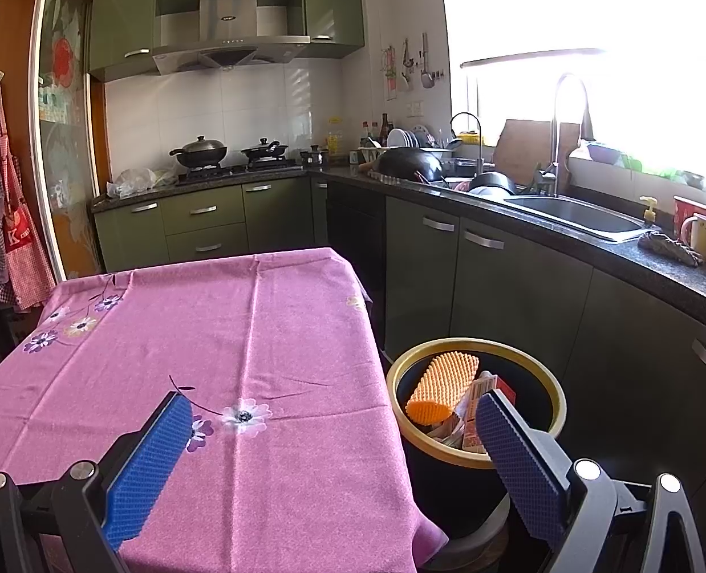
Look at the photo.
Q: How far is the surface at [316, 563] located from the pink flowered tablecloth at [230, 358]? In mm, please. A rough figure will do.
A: 269 mm
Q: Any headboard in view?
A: No
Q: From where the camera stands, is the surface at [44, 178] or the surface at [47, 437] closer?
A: The surface at [47, 437]
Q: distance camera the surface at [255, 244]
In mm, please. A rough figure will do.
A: 1982 mm
